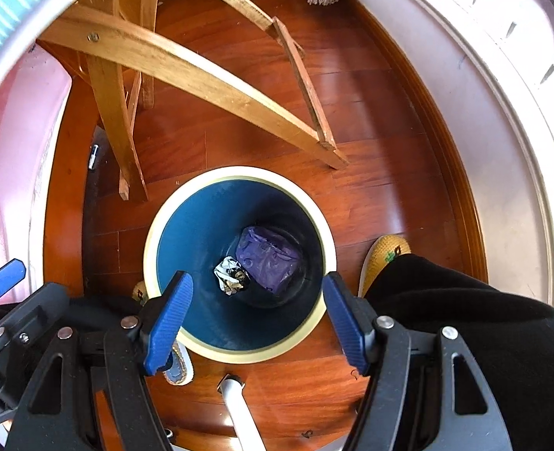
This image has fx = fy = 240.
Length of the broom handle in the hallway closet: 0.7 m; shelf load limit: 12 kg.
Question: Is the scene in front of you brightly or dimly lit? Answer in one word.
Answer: Brightly

Question: Depth check: is the reddish wooden floor near <362, 198> in front of the spot near <381, 254> from the camera's point of view?
Answer: No.

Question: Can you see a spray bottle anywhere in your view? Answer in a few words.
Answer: No, there isn't one.

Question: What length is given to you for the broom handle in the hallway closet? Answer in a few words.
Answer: 0.7 m

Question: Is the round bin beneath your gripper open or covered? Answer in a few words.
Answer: Open, with no lid.

